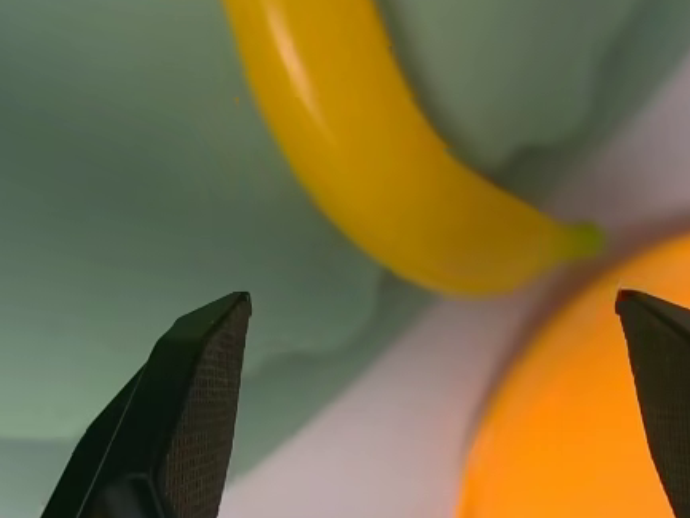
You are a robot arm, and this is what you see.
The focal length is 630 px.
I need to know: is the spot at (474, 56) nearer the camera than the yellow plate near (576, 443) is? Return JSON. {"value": true}
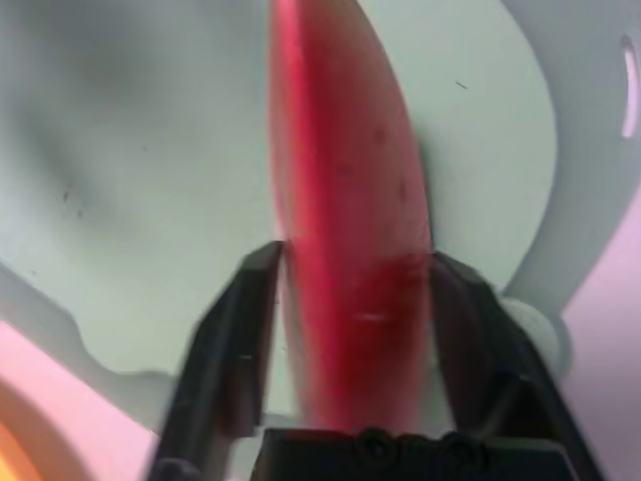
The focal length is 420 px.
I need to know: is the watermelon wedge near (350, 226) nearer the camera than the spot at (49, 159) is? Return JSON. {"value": true}
